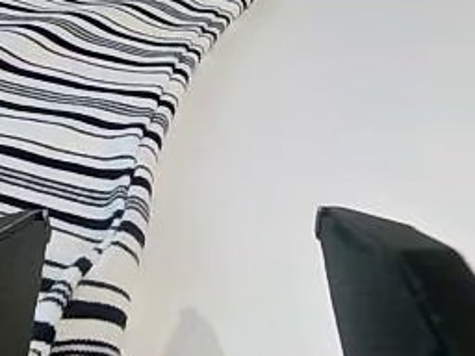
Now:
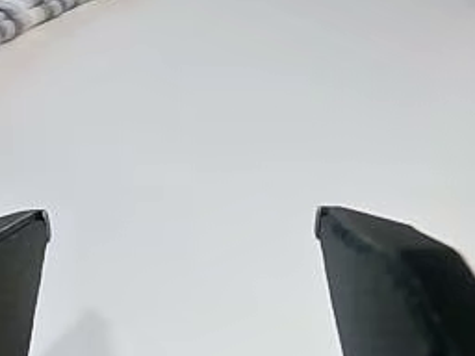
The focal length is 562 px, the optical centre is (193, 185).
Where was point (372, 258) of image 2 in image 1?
on the gripper
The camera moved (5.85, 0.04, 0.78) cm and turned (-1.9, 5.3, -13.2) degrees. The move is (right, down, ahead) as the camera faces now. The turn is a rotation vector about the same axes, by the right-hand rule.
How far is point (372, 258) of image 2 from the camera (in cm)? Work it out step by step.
Same point in image 1: it moves with the camera, so can't triangulate
Estimated depth ≈ 7.6 cm
